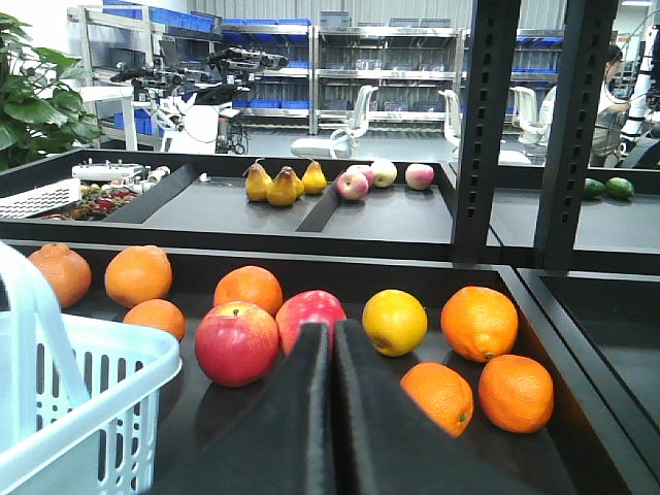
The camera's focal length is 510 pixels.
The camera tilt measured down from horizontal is 21°.
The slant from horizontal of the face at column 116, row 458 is 88°.
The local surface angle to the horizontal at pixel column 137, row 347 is 76°.
